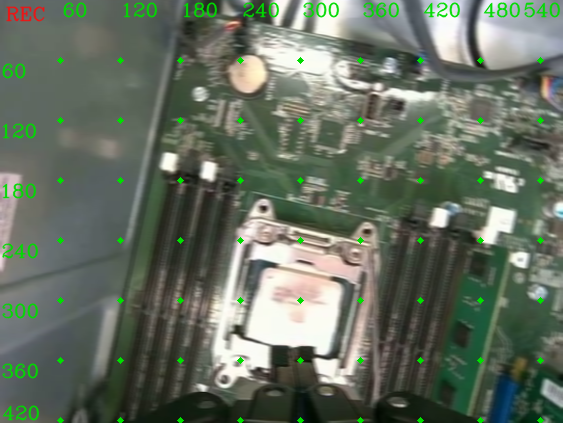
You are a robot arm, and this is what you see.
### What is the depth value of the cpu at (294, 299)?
It's roughly 21.0 centimetres from the lens.

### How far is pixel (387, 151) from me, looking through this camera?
Roughly 21.7 centimetres from the viewpoint.

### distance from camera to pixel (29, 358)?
About 14.8 centimetres.

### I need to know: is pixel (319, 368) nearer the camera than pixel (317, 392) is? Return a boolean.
false

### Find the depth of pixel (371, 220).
Looks like 21.8 centimetres.

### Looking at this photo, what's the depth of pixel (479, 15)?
Depth: 22.7 centimetres.

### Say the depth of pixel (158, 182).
Roughly 21.9 centimetres from the viewpoint.

